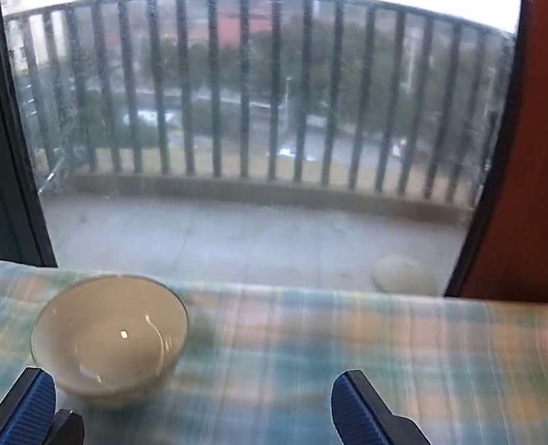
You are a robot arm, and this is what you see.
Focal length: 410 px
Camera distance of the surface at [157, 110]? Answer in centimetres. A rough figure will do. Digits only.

52

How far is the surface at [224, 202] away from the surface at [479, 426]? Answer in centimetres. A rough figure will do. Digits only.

44

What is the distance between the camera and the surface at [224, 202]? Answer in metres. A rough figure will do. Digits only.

0.59

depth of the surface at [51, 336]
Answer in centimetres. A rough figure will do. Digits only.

28

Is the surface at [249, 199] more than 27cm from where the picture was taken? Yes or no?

Yes

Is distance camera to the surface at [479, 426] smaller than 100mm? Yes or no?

No

